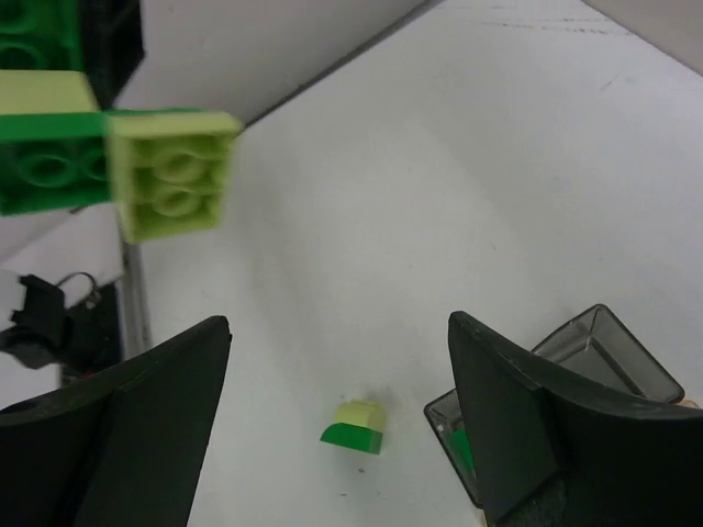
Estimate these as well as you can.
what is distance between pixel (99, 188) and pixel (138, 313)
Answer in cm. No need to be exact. ~52 cm
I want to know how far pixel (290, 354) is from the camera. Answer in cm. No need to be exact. ~48 cm
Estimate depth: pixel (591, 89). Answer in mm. ~480 mm
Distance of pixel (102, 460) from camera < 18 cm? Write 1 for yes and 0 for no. 1
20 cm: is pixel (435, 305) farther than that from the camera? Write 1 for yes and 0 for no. 1
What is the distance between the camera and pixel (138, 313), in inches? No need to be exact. ~24 in
